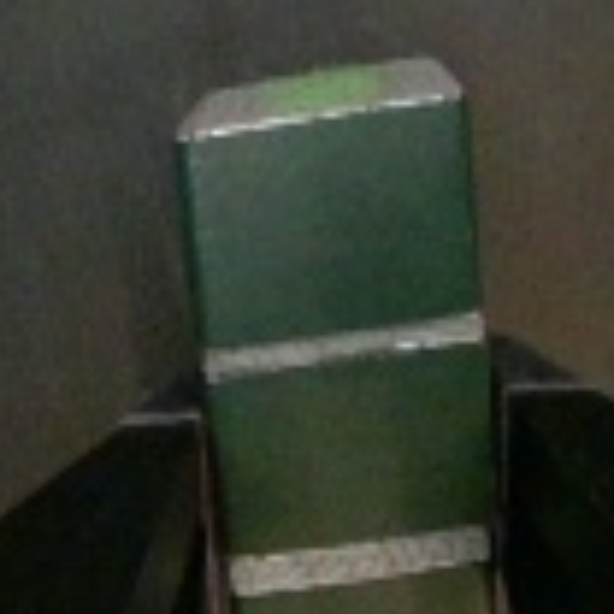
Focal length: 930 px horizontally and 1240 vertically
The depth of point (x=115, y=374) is 17.5cm.
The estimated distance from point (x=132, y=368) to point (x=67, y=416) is 1.4cm.
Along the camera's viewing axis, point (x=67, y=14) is 16.0cm out.
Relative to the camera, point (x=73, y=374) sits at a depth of 17.4cm.
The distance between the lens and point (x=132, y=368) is 17.4cm.
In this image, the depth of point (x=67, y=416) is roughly 17.6cm.
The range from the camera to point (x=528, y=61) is 16.4cm.
